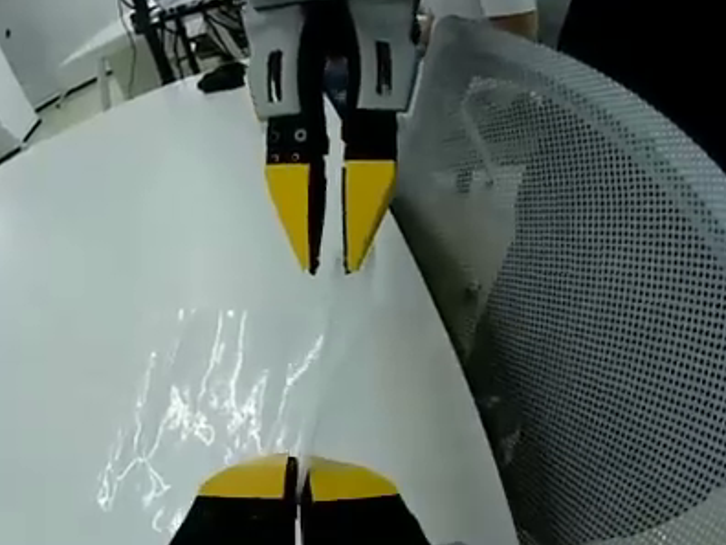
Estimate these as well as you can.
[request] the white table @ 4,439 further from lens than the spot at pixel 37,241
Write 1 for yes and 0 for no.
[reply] 0
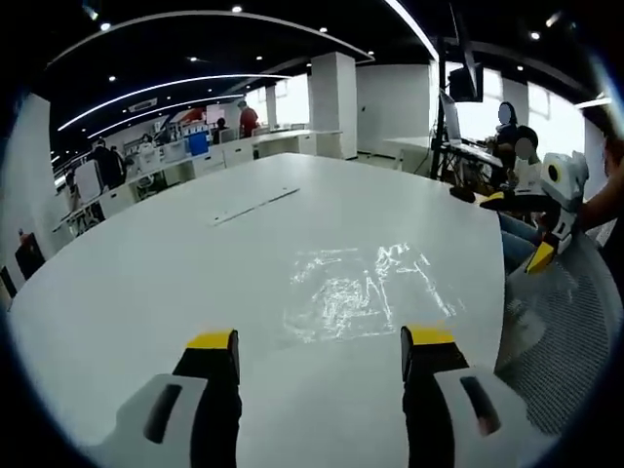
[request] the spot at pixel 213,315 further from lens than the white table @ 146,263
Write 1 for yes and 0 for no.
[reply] 0
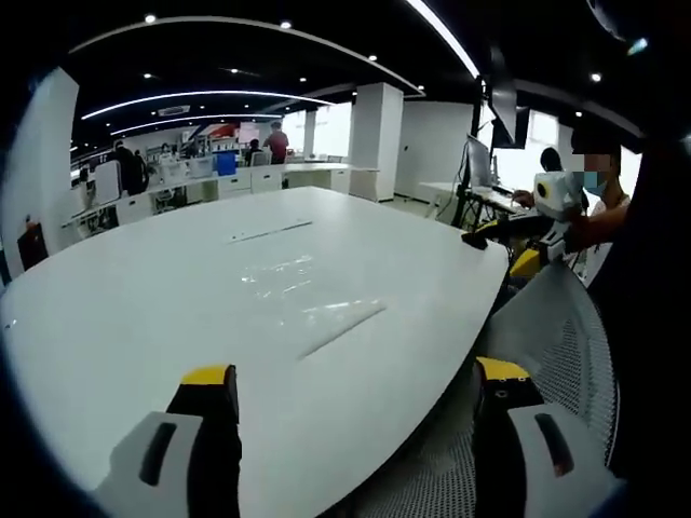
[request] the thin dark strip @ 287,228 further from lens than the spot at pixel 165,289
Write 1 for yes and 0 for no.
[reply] 1
